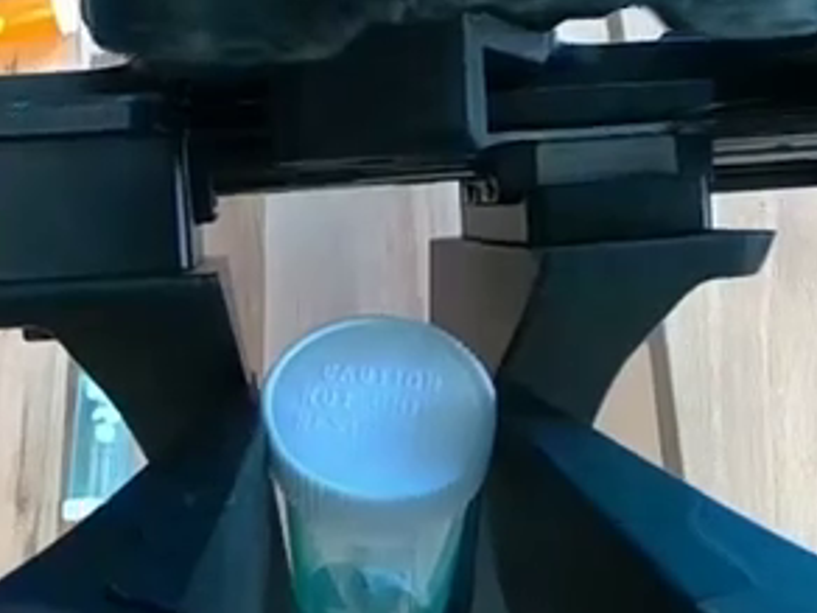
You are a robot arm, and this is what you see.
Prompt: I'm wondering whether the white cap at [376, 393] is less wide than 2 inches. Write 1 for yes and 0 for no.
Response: 1

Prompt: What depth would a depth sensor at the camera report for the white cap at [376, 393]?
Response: 3.8 inches.

